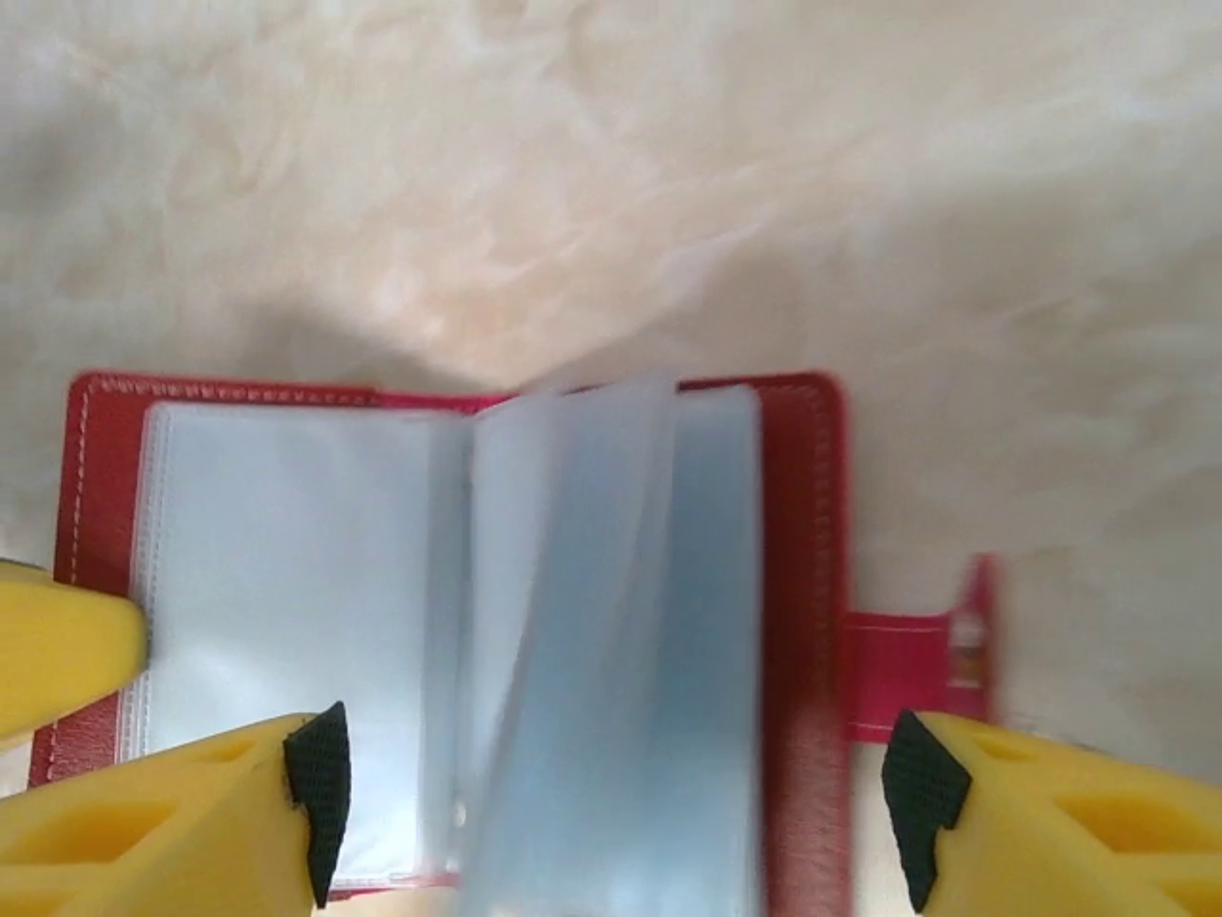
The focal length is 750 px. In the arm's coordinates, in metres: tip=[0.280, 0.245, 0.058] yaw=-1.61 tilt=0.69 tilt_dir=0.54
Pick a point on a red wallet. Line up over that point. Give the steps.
Red wallet: pixel (842, 669)
Where the gripper would land: (700, 700)
Error right in the image: about 0.022 m
Error up in the image: about 0.004 m
Image right, in the arm's axes = (cos(yaw), sin(yaw)) = (cos(-1.61), sin(-1.61)) = (-0.039, -0.999)
Image up, in the arm's axes = (-sin(yaw), cos(yaw)) = (0.999, -0.039)
Move = error right * image right + error up * image up = 0.022 * (-0.039, -0.999) + 0.004 * (0.999, -0.039) = (0.003, -0.022) m
Target = tip + move = (0.280, 0.245) + (0.003, -0.022) = (0.283, 0.223) m
Distance to move = sqrt(0.003^2 + (-0.022)^2) = 0.022 m
Lined up before the move (within 0.02 m)? 0.022 >= 0.02, so no
